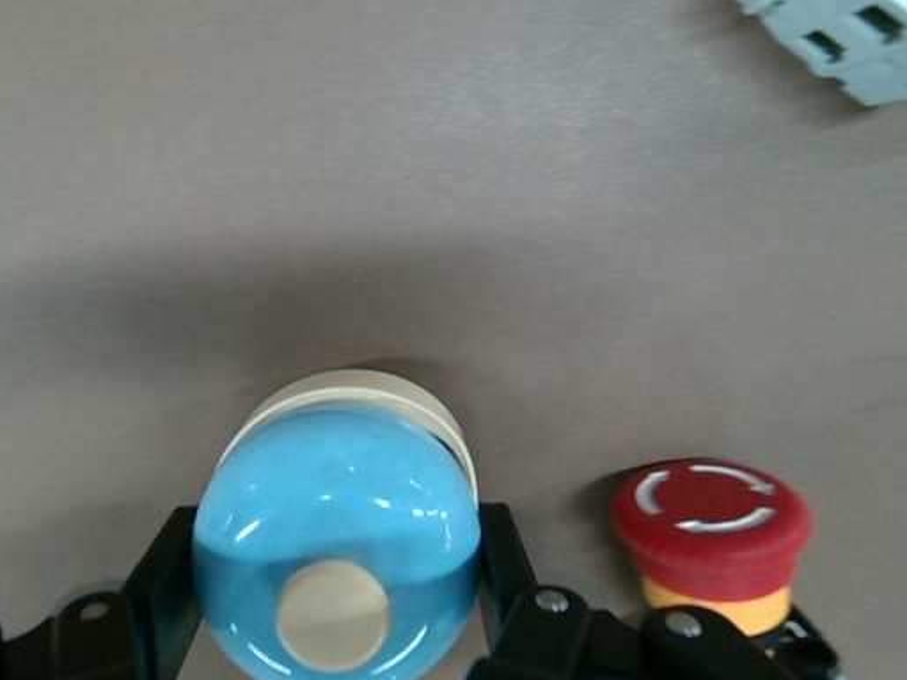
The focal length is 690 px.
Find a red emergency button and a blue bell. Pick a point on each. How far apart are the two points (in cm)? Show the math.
Red emergency button: at (709, 540), depth ≈ 13.6 cm
Blue bell: at (334, 565), depth ≈ 11.6 cm
Offset across the image ≈ 7.3 cm
Depth offset = 13.6 − 11.6 = 2.0 cm
Total distance = √(offset across the image² + depth offset²) = √(7.3² + 2.0²) = 7.6 cm
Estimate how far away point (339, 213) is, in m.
0.158
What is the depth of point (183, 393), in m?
0.164
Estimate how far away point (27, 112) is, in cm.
15.8
